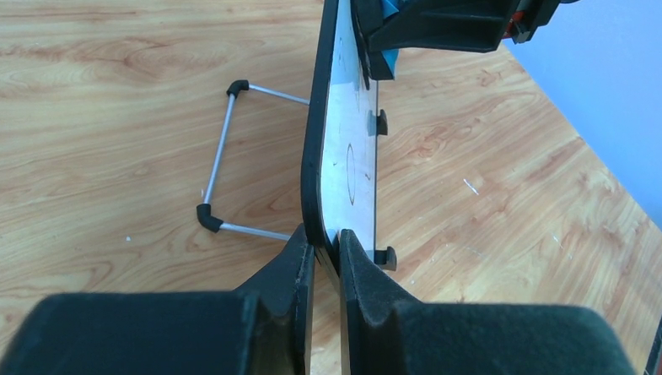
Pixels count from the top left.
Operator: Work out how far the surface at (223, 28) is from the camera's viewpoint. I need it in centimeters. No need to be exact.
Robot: About 39 cm.
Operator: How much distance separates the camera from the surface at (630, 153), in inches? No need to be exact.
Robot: I'd say 28 in.
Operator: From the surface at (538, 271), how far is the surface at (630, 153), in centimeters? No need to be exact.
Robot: Looks like 48 cm.
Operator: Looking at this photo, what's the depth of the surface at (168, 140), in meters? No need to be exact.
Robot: 0.30 m.
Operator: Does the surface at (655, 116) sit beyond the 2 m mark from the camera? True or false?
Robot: False.
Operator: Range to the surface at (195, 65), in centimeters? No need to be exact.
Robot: Roughly 35 cm from the viewpoint.
